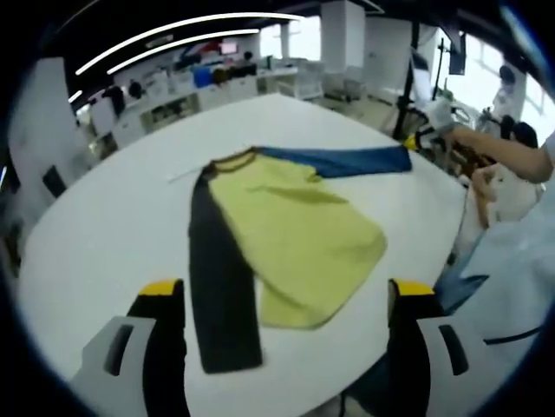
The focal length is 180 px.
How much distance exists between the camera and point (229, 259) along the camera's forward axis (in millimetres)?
276

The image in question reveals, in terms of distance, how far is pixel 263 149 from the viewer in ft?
1.622

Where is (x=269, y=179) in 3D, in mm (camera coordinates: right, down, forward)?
(-34, -55, 412)

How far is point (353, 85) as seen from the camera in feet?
8.762

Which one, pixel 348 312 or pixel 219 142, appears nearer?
pixel 348 312

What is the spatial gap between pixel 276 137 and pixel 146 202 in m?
0.437

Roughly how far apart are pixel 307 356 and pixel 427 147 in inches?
20.33

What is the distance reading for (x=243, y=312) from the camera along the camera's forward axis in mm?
220

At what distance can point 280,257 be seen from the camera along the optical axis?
0.908 ft

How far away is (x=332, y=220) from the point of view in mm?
321

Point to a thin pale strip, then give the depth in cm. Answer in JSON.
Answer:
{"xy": [186, 173], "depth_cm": 45.9}

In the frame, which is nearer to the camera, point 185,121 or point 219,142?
point 219,142

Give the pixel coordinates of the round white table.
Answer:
(104, 234)

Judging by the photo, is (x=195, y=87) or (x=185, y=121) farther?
(x=195, y=87)

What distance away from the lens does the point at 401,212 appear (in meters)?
0.337

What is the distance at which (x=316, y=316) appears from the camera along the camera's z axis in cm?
21.1

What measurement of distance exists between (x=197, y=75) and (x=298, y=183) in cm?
236.1

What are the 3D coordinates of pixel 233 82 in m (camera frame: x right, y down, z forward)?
(-0.635, -1.526, 1.889)

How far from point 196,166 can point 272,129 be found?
0.303 metres
